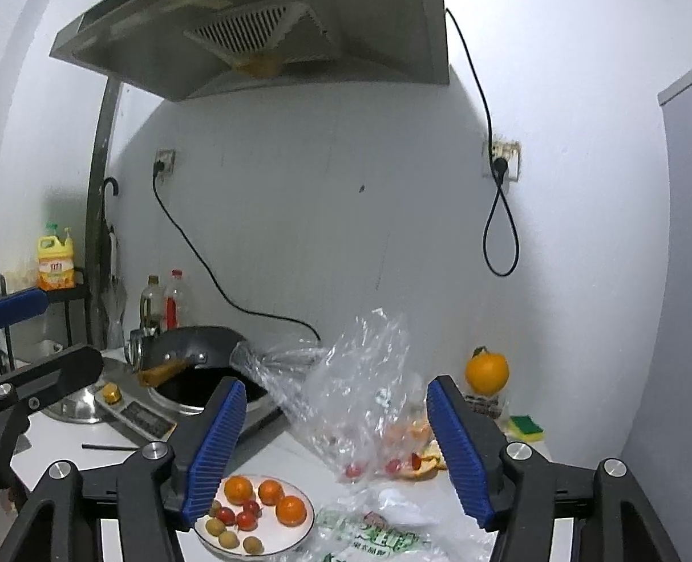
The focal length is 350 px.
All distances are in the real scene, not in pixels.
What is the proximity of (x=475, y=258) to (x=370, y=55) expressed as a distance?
554 millimetres

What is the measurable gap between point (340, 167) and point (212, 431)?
2.746ft

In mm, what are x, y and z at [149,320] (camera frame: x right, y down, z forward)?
(-609, 119, 963)

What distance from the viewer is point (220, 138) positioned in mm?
951

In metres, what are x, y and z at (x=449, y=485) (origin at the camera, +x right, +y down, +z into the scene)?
(0.189, 0.368, 0.536)

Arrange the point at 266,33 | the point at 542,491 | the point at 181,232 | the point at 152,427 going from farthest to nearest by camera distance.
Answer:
the point at 181,232 > the point at 266,33 > the point at 152,427 > the point at 542,491

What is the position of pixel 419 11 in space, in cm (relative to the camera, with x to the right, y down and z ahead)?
(13.3, -47.4, 47.4)

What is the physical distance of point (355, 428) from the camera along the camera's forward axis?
1.870 feet

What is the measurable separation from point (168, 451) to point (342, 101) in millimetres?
926

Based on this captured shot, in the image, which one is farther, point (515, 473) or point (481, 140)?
point (481, 140)

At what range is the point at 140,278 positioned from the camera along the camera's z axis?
1.074 metres

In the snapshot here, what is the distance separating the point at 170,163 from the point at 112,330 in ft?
2.121

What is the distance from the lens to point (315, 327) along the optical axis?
0.905 meters

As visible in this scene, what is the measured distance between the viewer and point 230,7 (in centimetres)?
53.0

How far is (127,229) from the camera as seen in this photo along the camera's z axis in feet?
3.554

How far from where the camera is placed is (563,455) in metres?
0.733

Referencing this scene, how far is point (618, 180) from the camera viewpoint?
653 mm

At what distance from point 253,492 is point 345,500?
14.5 cm

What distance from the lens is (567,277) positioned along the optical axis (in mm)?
717

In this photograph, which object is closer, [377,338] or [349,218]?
[377,338]

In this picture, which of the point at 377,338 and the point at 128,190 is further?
the point at 128,190

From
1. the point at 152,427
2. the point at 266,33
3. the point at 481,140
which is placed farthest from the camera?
the point at 481,140

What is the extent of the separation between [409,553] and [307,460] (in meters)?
0.279
